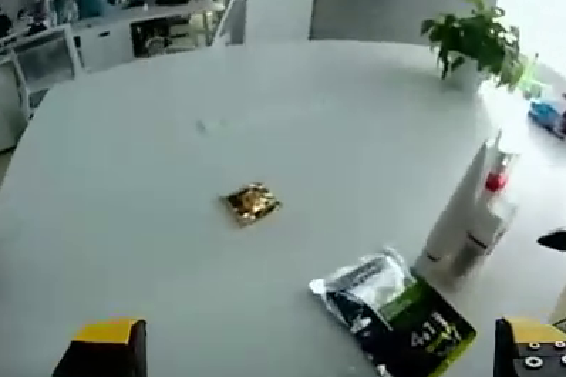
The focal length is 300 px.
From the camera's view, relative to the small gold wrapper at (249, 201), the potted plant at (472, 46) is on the right.
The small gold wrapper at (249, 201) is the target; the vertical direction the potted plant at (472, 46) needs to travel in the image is down.
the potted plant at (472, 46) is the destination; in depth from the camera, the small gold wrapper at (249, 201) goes farther
